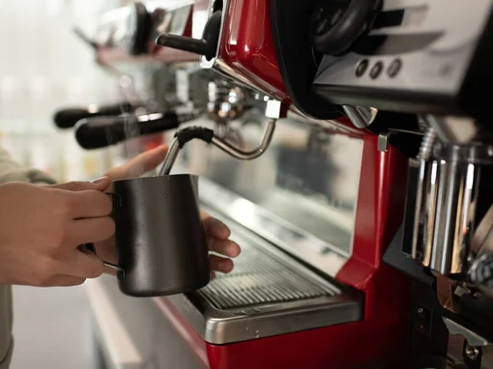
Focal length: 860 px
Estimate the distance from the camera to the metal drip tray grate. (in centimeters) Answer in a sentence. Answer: The distance from the camera to the metal drip tray grate is 93.6 centimeters.
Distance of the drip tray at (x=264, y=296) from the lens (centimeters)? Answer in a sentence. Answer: In camera coordinates, the drip tray at (x=264, y=296) has a depth of 89.8 centimeters.
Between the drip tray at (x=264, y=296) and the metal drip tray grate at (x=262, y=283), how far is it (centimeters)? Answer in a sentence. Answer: From the metal drip tray grate at (x=262, y=283) to the drip tray at (x=264, y=296) it is 4.0 centimeters.
